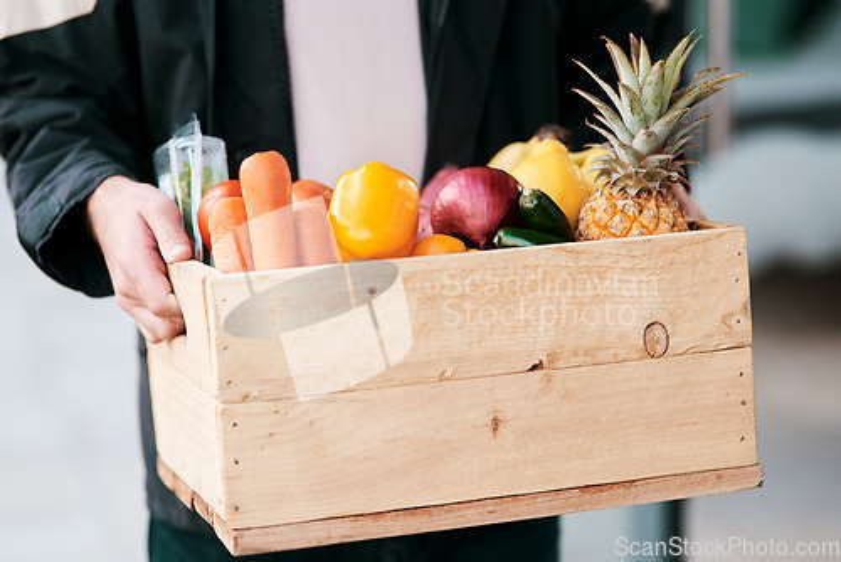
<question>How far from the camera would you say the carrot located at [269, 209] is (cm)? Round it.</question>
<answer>127 cm</answer>
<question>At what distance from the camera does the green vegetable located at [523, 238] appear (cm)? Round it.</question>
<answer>131 cm</answer>
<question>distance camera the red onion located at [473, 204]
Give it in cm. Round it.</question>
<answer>133 cm</answer>
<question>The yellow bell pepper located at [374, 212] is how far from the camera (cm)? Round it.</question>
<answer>127 cm</answer>
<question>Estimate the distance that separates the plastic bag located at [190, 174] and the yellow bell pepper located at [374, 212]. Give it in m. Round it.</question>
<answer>0.20 m</answer>
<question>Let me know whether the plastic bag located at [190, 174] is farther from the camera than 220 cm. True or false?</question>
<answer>False</answer>
